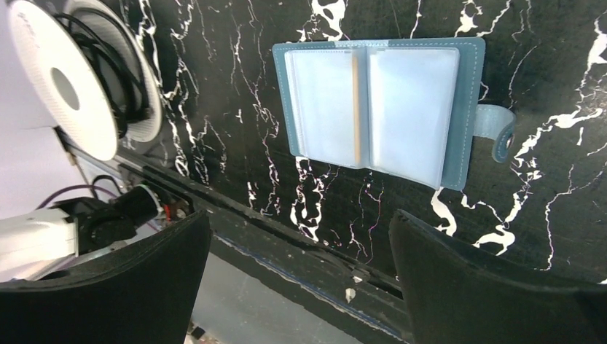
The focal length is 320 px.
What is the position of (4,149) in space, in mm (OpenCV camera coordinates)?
(-578, -43, 603)

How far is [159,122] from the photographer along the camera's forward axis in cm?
42.8

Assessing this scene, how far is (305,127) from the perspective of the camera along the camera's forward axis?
0.28m

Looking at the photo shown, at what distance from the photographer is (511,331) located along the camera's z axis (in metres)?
0.06

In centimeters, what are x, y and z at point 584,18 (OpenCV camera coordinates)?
(14.2, -7.8, 15.9)

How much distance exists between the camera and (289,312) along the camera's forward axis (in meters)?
0.49

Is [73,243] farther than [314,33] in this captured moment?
Yes

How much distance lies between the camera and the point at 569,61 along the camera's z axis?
170 millimetres

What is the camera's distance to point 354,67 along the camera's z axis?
22.5cm

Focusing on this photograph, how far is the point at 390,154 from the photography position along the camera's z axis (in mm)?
245

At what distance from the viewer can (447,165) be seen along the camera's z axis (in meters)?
0.23

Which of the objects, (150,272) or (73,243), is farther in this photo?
(73,243)

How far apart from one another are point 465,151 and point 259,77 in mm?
187

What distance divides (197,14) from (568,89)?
0.30m

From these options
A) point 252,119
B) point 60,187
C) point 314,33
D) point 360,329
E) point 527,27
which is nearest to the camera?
point 527,27

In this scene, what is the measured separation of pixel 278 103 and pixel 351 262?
19.3 centimetres

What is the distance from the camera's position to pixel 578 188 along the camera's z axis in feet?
0.64

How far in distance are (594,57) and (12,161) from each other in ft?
2.83

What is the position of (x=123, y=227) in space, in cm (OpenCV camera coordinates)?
(-27.7, 8.4, 48.1)

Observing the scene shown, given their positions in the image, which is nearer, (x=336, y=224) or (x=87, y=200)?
(x=336, y=224)

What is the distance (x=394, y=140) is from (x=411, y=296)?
0.14 m

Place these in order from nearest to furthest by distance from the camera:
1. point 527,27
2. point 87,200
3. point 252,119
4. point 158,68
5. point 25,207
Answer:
point 527,27 → point 252,119 → point 158,68 → point 87,200 → point 25,207

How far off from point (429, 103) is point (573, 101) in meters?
0.08
